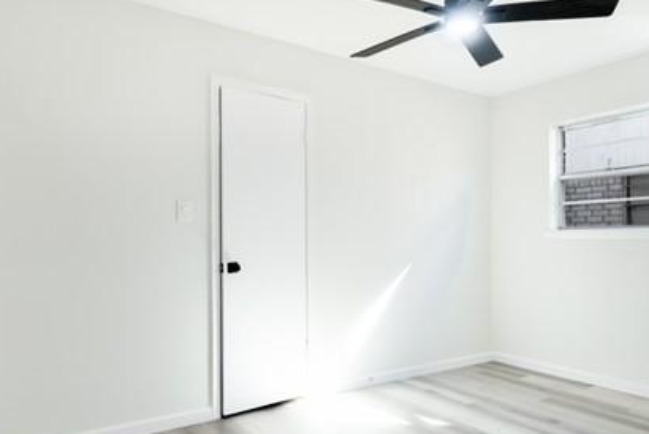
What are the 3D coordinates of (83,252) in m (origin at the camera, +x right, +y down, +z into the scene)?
(-1.34, 0.20, 3.05)

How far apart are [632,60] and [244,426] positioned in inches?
151

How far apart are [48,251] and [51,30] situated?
1.21m

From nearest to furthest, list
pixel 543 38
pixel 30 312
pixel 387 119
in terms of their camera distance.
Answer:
pixel 30 312, pixel 543 38, pixel 387 119

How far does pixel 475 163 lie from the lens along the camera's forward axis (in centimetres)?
492

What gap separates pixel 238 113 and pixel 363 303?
177cm

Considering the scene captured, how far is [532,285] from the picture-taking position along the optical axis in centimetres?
462

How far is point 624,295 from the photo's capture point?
391cm

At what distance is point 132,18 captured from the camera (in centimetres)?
323

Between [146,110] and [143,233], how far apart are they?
2.45 feet

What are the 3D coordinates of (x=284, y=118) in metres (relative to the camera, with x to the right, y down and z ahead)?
(-0.28, -0.71, 3.78)

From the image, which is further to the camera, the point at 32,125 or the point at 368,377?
the point at 368,377

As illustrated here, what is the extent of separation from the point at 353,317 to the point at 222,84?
2.00 metres

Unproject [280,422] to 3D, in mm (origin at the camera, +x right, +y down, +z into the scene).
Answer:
(-269, 1305, 3404)

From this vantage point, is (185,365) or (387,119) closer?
(185,365)

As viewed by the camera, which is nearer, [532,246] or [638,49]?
[638,49]

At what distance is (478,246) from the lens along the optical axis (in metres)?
4.92

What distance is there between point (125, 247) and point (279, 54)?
1.71 metres

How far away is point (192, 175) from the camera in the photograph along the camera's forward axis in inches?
134

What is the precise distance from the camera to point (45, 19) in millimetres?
2976

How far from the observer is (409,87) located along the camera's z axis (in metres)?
4.51

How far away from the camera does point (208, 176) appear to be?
3.47 metres

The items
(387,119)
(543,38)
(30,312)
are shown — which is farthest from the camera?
(387,119)
